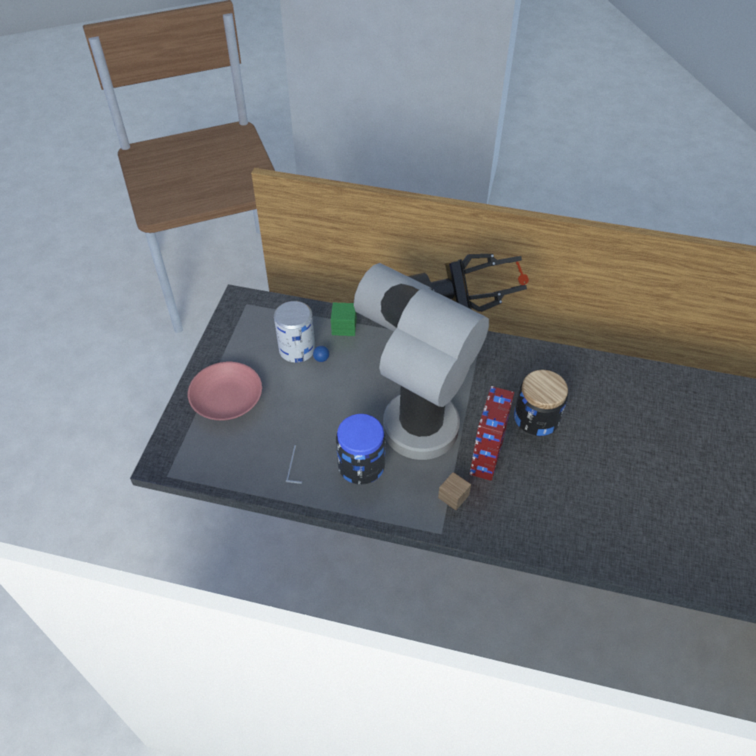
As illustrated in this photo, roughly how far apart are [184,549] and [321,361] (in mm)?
835

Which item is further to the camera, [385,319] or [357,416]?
[385,319]

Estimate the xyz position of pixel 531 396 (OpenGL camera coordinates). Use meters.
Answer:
(0.277, -0.034, -1.428)

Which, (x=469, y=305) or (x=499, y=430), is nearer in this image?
(x=499, y=430)

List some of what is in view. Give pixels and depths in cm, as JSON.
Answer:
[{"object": "jar", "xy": [360, 449], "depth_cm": 134.4}, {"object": "bowl", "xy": [224, 391], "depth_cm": 155.3}]

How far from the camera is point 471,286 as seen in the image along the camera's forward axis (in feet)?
6.227

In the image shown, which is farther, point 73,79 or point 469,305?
point 73,79

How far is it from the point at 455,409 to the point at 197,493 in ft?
1.634

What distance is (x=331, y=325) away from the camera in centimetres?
162.5

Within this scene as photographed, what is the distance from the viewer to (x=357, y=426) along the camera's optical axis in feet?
4.508

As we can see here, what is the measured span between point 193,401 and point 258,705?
22.21 inches

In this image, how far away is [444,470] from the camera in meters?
1.446

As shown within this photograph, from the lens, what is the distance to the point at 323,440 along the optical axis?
1486 mm

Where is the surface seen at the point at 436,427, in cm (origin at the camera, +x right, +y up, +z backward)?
(10.7, -9.0, -144.2)

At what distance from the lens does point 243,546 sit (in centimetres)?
213.2

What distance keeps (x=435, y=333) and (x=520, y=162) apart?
2.107 metres

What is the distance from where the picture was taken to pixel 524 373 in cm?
159.0

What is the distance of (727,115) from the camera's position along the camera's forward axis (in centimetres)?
338.7
